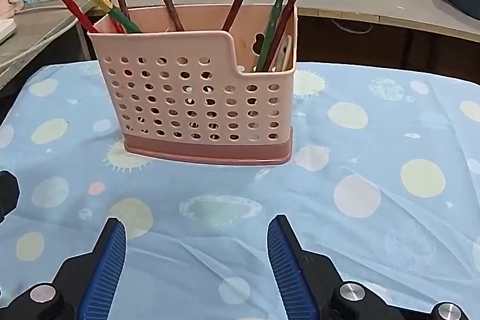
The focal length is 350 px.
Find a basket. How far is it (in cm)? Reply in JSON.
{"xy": [186, 100], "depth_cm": 31.6}
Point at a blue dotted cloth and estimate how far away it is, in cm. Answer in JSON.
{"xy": [409, 180], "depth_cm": 29.9}
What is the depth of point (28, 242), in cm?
30.5
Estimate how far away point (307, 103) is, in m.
0.407
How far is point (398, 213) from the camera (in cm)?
27.3
